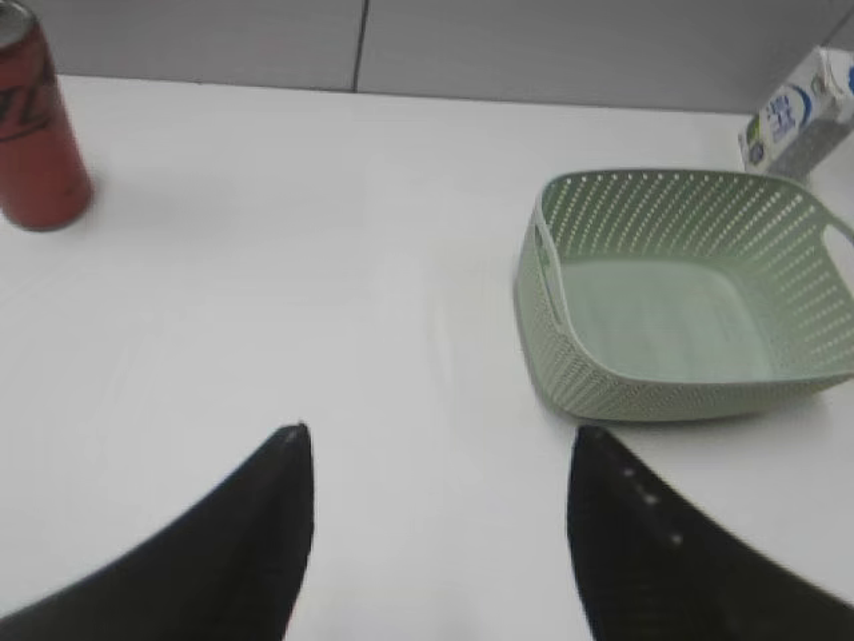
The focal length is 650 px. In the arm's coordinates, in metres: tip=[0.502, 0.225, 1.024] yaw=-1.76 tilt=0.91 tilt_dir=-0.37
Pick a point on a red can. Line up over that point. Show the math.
Red can: at (39, 126)
Where the gripper would land: (320, 610)
Gap right in the picture ≈ -0.172 m
Gap up in the picture ≈ 0.222 m
Picture right, in the arm's axes = (cos(yaw), sin(yaw)) = (cos(-1.76), sin(-1.76)) = (-0.188, -0.982)
Picture up, in the arm's axes = (-sin(yaw), cos(yaw)) = (0.982, -0.188)
Move = gap right × picture right + gap up × picture up = -0.172 × (-0.188, -0.982) + 0.222 × (0.982, -0.188) = (0.250, 0.127) m
Target = tip + move = (0.502, 0.225) + (0.250, 0.127) = (0.752, 0.352) m
Distance to move = √(0.250² + 0.127²) = 0.280 m
Lined up already (within 0.02 m)? 0.280 ≥ 0.02, so no
